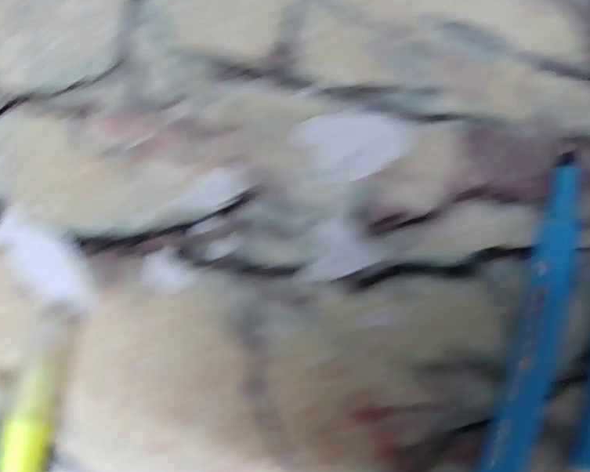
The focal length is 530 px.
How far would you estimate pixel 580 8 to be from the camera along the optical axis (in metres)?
0.180

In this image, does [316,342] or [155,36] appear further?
[155,36]

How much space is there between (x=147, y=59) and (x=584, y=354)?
7.41 inches

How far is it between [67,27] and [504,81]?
0.563ft

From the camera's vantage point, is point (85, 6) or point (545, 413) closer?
point (545, 413)

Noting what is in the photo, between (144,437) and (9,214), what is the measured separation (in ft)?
0.311

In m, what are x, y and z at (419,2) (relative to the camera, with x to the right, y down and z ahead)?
(0.048, -0.088, 0.182)

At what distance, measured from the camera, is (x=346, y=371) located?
160mm

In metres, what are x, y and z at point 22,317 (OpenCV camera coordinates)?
(-0.096, 0.029, 0.167)

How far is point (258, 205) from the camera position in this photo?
0.170 meters

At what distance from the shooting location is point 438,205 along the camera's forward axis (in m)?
0.168

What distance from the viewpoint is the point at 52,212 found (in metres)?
0.174

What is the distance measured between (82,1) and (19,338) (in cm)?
13.6

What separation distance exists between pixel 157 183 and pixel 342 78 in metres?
0.073

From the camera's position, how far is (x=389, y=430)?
0.511 ft

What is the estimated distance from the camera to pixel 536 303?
0.489 feet

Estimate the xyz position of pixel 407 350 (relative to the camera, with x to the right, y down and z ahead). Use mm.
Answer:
(35, 36, 160)

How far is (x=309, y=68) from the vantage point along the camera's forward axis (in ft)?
0.586

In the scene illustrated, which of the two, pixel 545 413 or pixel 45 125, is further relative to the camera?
pixel 45 125

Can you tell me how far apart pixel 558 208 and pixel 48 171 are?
177mm

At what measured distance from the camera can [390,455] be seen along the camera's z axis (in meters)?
0.154
